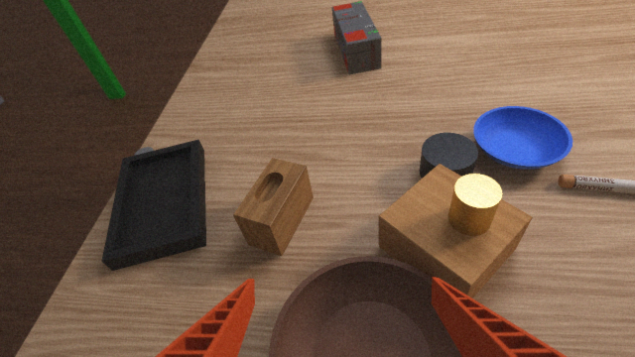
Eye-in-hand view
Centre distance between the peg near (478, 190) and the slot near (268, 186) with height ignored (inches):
5.9
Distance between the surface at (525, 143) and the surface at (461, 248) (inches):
6.5
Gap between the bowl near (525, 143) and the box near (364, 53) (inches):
6.0
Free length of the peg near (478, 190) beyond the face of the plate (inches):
1.2
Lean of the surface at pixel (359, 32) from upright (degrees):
90
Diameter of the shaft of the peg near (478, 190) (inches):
1.1
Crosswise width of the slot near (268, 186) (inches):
0.6
